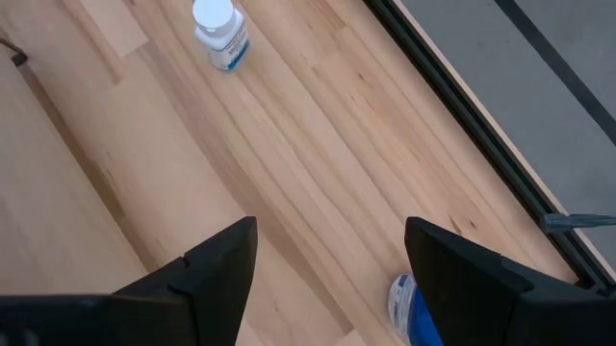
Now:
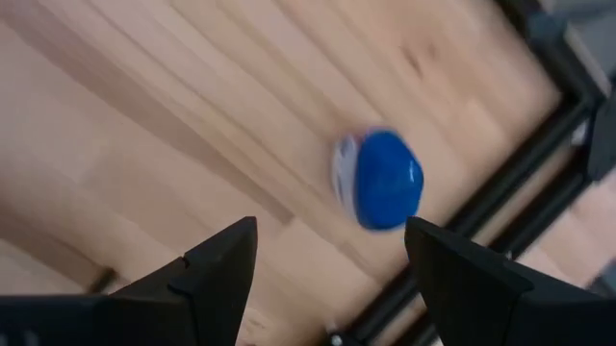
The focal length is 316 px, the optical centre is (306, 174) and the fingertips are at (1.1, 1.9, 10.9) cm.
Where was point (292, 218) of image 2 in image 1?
[352, 330]
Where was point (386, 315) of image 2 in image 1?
out of view
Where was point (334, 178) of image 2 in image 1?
[390, 306]
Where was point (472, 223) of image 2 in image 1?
out of view
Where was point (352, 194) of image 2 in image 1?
[409, 319]
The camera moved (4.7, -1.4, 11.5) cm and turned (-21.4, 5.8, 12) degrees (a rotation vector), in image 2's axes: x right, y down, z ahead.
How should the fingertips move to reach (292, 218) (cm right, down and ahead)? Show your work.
Match in image 1: (352, 330)
Lens distortion: small
Corrected for the turn = (352, 330) rotated by (21.4, -5.8, -12) degrees = (333, 193)
Shift in x = 333 − 292 = 41 px
Pixels from centre = 333 − 306 = 27 px
Depth = (focal length × move right − pixels from centre × move ahead) / shift = (316 × 4.7 − 27 × 11.5) / 41 = (1485.2 − 310.5) / 41 = 1174.7 / 41 = 28.7 cm
Right of the camera = (x − centre x) × depth / focal length = (292 − 306) × 28.7 / 316 = -1.3 cm
Down from the camera = (y − centre y) × depth / focal length = (218 − 174) × 28.7 / 316 = 4.0 cm
Offset = (right, down, depth) − fingertips = (-1.3, 4.0, 28.7) − (1.1, 1.9, 10.9) = (-2.4, 2.1, 17.8) cm
Is that point where the fingertips would close? no
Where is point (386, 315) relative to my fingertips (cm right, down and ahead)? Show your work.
Match in image 1: out of view, so can't triangulate
Depth ≈ 30.3 cm
Right of the camera ≈ 7.8 cm
Down from the camera ≈ 13.7 cm
Offset = (right, down, depth) − fingertips = (7.8, 13.7, 30.3) − (1.1, 1.9, 10.9) = (6.7, 11.8, 19.4) cm
Is that point where the fingertips would close? no
